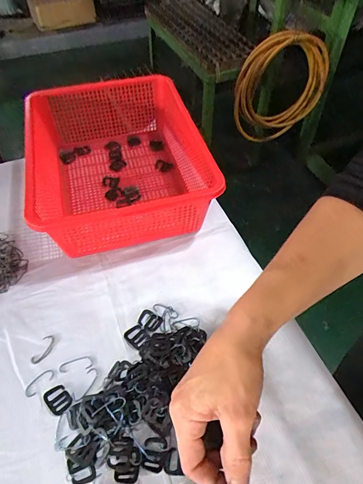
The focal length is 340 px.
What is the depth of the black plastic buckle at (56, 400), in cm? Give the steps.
Opposite edges: (48, 389), (64, 412)
True size ≈ 3.2 cm
Apparent size = √((64 − 48)² + (412 − 389)²) = 28 px
Distance from the camera = focal length × true size / apparent size = 340 × 3.2 / 28 = 38.9 cm
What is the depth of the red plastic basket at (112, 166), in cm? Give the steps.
Opposite edges: (24, 179), (225, 179)
True size ≈ 34.8 cm
Apparent size = 225 − 24 = 201 px
Distance from the camera = focal length × true size / apparent size = 340 × 34.8 / 201 = 58.9 cm
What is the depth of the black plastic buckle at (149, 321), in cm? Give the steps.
Opposite edges: (140, 315), (159, 327)
True size ≈ 3.2 cm
Apparent size = √((159 − 140)² + (327 − 315)²) = 22 px
Distance from the camera = focal length × true size / apparent size = 340 × 3.2 / 22 = 49.5 cm
